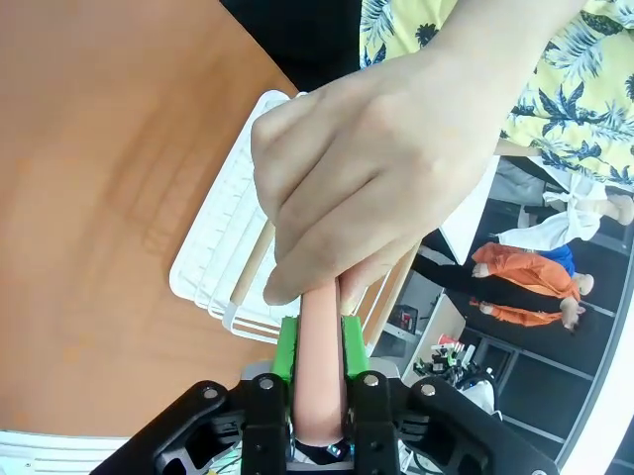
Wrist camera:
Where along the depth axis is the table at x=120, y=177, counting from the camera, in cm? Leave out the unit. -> 34.8
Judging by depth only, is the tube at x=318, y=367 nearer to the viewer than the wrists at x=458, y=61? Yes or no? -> yes
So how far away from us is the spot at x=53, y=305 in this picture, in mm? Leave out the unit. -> 316
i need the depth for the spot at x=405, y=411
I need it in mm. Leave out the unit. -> 98
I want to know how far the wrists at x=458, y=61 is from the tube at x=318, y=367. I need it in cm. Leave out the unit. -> 14.6
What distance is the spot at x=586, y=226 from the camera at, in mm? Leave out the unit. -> 1654
